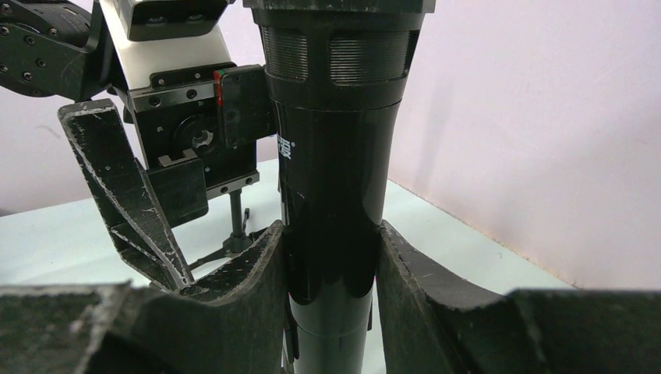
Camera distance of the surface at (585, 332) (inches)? 1.2
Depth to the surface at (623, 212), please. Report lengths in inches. 18.1
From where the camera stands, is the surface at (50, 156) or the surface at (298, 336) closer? surface at (298, 336)
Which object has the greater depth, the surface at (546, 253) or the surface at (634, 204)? surface at (546, 253)
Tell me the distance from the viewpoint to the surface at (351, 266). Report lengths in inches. 4.6
